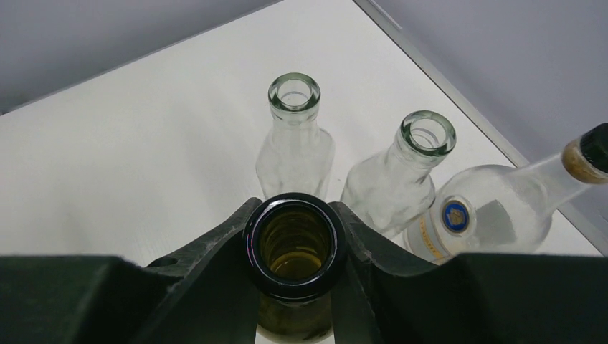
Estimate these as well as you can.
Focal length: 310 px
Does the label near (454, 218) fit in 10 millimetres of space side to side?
no
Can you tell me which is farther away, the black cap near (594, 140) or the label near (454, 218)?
the label
